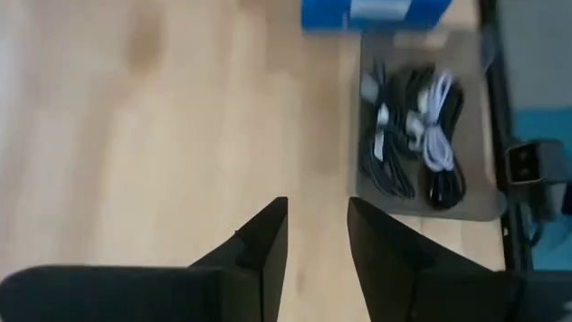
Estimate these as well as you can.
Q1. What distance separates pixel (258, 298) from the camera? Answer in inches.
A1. ~2.6 inches

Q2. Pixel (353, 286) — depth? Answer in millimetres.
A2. ~326 millimetres

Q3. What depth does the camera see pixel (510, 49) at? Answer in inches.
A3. ~14.7 inches

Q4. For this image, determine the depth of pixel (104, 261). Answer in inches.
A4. ~12.9 inches

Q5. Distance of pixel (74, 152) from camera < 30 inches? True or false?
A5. True

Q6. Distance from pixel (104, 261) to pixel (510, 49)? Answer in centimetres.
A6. ~56.1 centimetres

